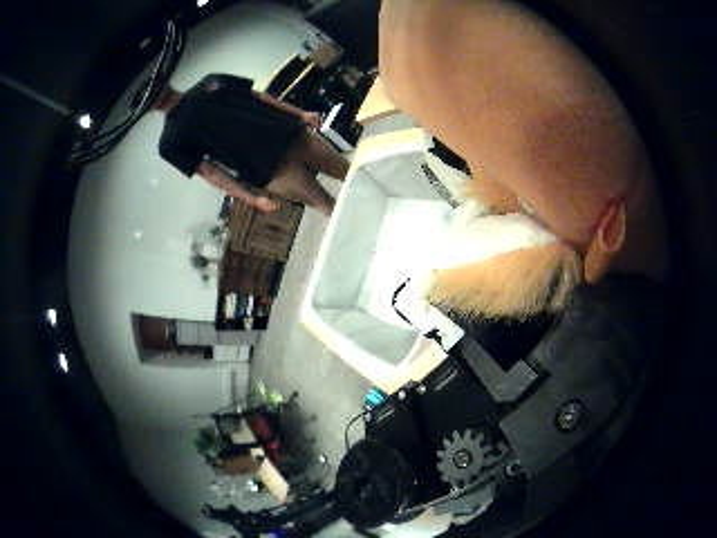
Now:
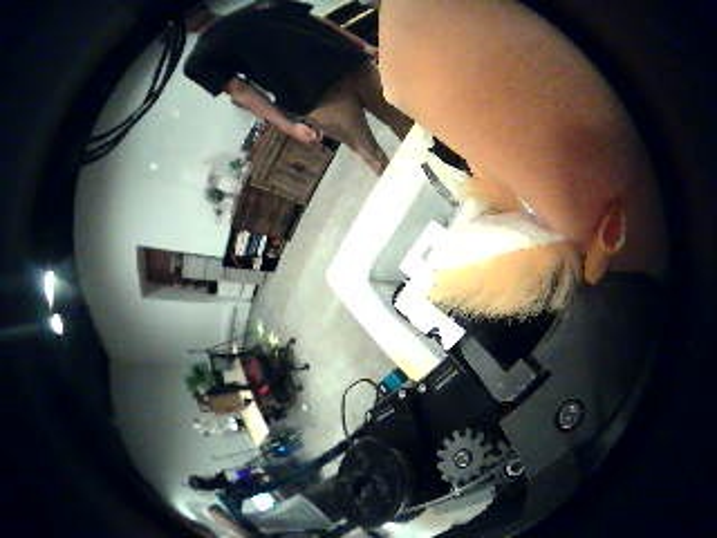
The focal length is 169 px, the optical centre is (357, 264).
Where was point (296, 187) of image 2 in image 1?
[274, 245]
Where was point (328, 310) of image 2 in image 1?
[323, 360]
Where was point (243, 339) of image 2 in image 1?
[246, 401]
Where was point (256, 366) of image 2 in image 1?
[263, 423]
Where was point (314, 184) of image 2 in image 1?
[290, 241]
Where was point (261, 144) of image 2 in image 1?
[235, 210]
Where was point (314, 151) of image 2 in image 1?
[284, 212]
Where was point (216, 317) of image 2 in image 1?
[216, 381]
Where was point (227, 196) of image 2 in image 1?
[211, 261]
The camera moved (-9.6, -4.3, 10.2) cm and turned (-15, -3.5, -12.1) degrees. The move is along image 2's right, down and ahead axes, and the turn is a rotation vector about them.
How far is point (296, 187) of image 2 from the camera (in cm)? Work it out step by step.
In image 1: (274, 245)
Lens distortion: too large to triangulate
Estimated depth ~ 190.8 cm
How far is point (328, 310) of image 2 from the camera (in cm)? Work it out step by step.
In image 1: (323, 360)
Lens distortion: too large to triangulate
Estimated depth ~ 163.7 cm
